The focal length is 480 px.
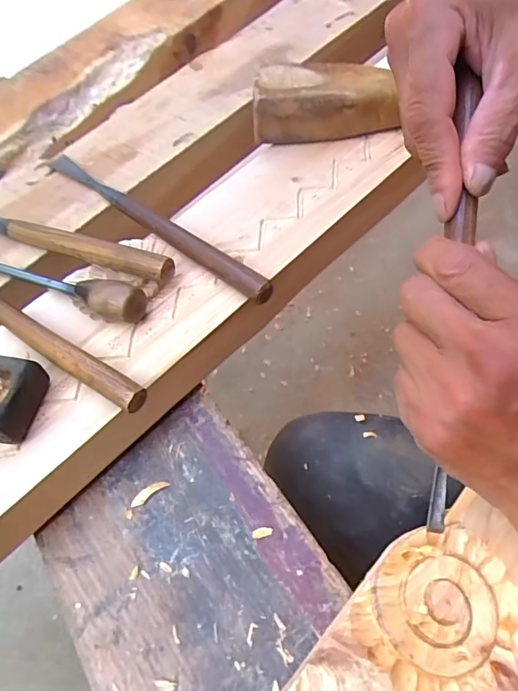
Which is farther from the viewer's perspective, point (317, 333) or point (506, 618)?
point (317, 333)

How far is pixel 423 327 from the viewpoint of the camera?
225 mm

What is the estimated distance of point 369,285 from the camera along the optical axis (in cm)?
107.5

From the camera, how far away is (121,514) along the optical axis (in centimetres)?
31.7

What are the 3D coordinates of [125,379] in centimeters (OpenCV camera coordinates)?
(-8.3, 2.1, 29.6)

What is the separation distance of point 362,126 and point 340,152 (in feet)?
0.094

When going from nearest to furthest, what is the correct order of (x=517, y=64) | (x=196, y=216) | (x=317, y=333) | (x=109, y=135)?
(x=517, y=64) → (x=196, y=216) → (x=109, y=135) → (x=317, y=333)

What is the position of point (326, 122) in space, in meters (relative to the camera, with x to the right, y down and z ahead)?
(0.058, -0.192, 0.410)

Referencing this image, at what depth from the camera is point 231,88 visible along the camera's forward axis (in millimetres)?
494

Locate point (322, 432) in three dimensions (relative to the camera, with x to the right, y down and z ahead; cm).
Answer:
(5.3, 7.2, 39.4)

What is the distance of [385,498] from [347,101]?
0.322 meters

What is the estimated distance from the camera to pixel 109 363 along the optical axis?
31.3 cm

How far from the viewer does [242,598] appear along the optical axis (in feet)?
0.936

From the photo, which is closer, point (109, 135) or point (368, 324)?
point (109, 135)

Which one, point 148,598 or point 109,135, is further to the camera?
point 109,135

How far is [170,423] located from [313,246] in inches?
6.85

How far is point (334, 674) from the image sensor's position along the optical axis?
8.53 inches

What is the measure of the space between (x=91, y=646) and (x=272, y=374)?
744 mm

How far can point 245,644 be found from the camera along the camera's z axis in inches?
10.71

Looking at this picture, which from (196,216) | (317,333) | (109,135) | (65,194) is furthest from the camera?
(317,333)

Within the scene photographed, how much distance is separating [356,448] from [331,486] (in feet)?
0.117

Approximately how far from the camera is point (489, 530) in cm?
24.7
